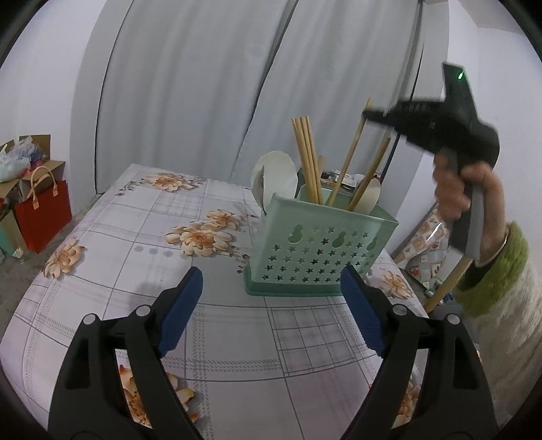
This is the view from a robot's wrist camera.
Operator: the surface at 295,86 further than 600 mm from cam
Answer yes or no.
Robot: Yes.
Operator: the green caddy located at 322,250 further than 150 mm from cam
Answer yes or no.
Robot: Yes.
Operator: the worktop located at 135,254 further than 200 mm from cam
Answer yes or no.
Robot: Yes.
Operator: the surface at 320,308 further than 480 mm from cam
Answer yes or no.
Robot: No.
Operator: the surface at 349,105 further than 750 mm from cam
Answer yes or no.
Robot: Yes.
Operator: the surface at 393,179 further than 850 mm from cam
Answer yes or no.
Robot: Yes.
